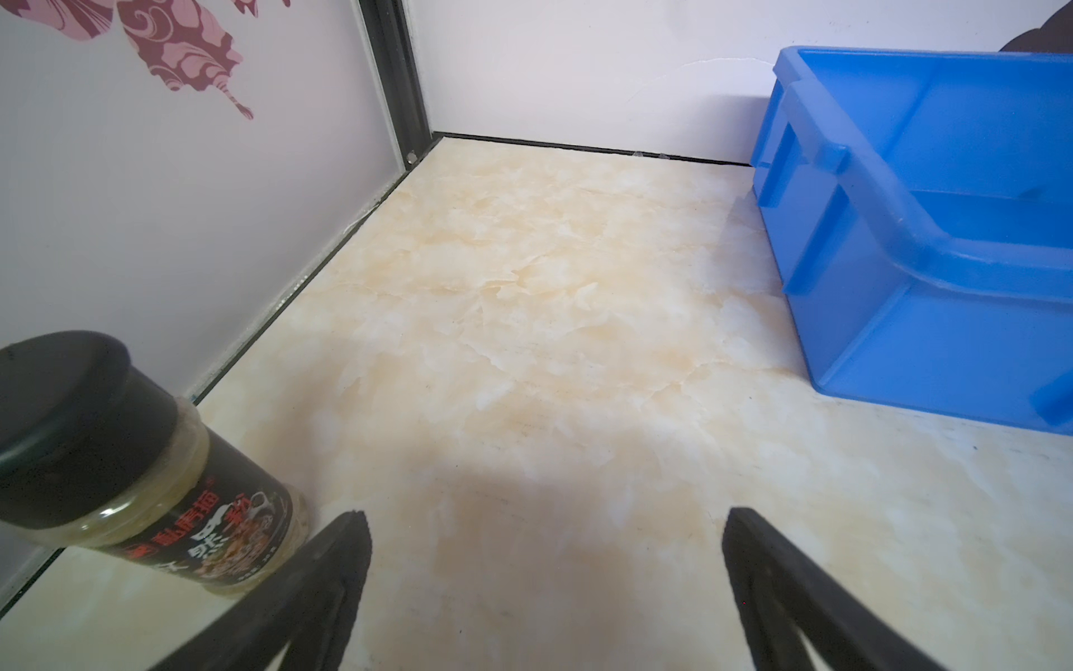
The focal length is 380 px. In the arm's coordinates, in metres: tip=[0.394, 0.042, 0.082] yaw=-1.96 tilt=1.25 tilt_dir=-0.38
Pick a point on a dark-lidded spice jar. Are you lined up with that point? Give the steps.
Dark-lidded spice jar: at (116, 453)
Going straight down, the gripper lands at: (540, 605)
Error right in the image ≈ -0.103 m
Error up in the image ≈ 0.014 m
Image right, in the arm's axes = (cos(yaw), sin(yaw)) = (cos(-1.96), sin(-1.96)) = (-0.379, -0.925)
Image up, in the arm's axes = (-sin(yaw), cos(yaw)) = (0.925, -0.379)
Move = error right × image right + error up × image up = -0.103 × (-0.379, -0.925) + 0.014 × (0.925, -0.379) = (0.052, 0.090) m
Target = tip + move = (0.394, 0.042) + (0.052, 0.090) = (0.446, 0.132) m
Distance to move = √(0.052² + 0.090²) = 0.104 m
Lined up (within 0.02 m)? 0.104 ≥ 0.02, so no
